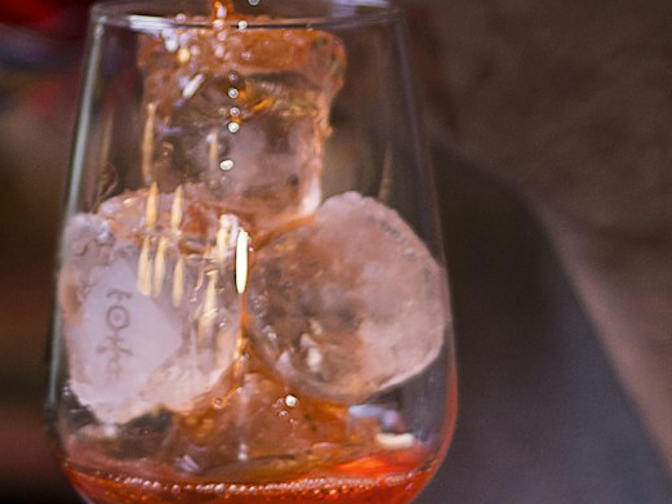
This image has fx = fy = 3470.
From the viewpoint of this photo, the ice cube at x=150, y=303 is 655 mm away.
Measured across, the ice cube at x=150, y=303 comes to 35 mm.
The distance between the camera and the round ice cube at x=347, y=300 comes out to 654 mm.
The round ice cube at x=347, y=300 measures 39 mm across.
